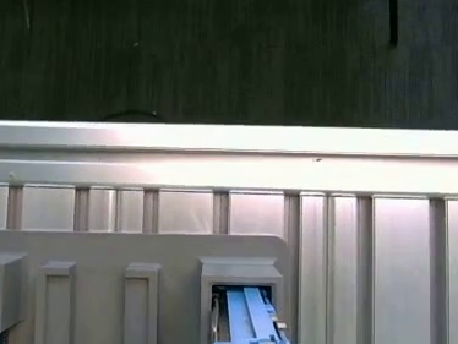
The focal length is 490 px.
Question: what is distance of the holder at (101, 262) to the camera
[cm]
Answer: I'd estimate 25.8cm.

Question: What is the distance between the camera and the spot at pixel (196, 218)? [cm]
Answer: Its depth is about 27.1cm.

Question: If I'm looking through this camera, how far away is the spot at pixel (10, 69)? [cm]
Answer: I'd say 103.8cm.

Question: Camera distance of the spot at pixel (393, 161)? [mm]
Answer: It's roughly 282mm from the lens.

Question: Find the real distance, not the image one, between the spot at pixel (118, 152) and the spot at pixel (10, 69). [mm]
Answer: Somewhere around 908mm.

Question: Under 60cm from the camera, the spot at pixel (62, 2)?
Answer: No.

